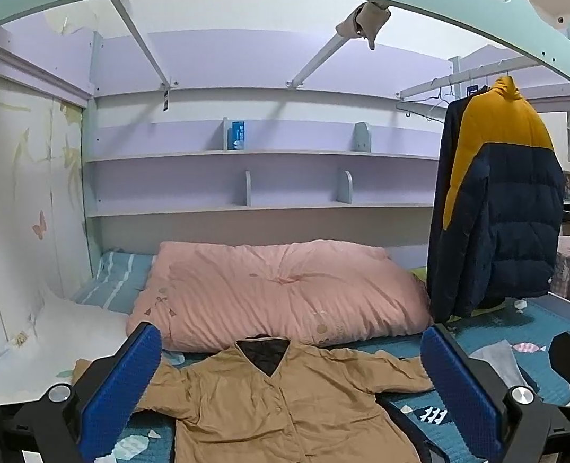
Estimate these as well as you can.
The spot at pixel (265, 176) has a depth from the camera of 1419 millimetres.
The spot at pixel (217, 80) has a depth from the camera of 1309 millimetres.
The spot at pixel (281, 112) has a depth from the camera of 1437 millimetres.
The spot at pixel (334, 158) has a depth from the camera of 1463 millimetres.
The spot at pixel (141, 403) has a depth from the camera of 561 millimetres.
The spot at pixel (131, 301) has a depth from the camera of 1021 millimetres.
